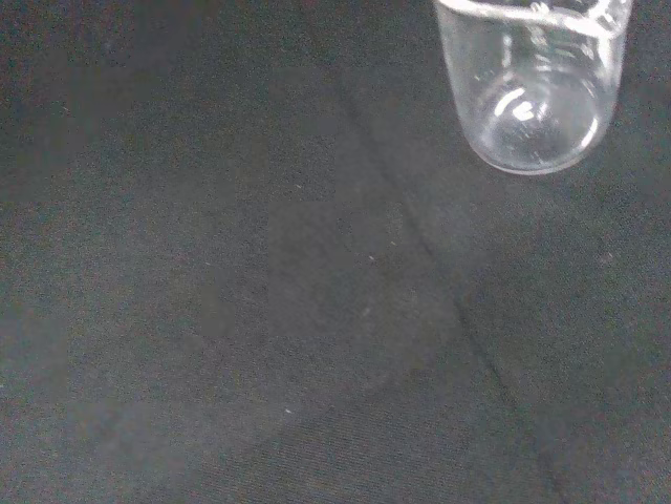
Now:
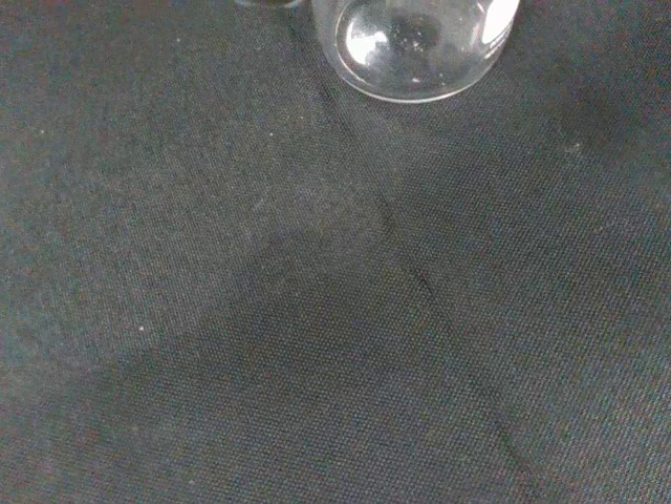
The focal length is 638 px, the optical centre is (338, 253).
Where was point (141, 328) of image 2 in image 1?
[287, 410]
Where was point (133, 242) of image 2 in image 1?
[277, 345]
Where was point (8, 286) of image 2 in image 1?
[194, 380]
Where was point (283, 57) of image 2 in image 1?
[376, 193]
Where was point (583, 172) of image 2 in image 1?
[616, 279]
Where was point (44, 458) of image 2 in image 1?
out of view
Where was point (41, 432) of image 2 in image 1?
[225, 488]
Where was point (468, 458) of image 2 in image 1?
out of view
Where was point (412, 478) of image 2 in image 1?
out of view
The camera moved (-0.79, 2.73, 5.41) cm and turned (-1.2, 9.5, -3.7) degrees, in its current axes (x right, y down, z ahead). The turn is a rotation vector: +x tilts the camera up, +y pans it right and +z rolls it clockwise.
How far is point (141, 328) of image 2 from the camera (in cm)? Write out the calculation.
Same point in image 1: (287, 410)
Lens distortion: small
Corrected for the turn = (287, 410) rotated by (1.2, -9.5, 3.7) degrees = (169, 393)
Parallax in y = 393 − 328 = 65 px
Pixels from centre = 393 − 253 = 140 px
Depth = (focal length × move down − pixels from centre × move ahead) / parallax = (638 × 2.73 − 140 × 5.41) / 65 = (1741.74 − 757.4) / 65 = 984.34 / 65 = 15.1 cm
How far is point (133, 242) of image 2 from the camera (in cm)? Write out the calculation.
Same point in image 1: (277, 345)
Lens distortion: small
Corrected for the turn = (277, 345) rotated by (1.2, -9.5, 3.7) degrees = (162, 326)
Parallax in y = 326 − 242 = 84 px
Pixels from centre = 326 − 253 = 73 px
Depth = (focal length × move down − pixels from centre × move ahead) / parallax = (638 × 2.73 − 73 × 5.41) / 84 = (1741.74 − 394.93) / 84 = 1346.81 / 84 = 16.0 cm
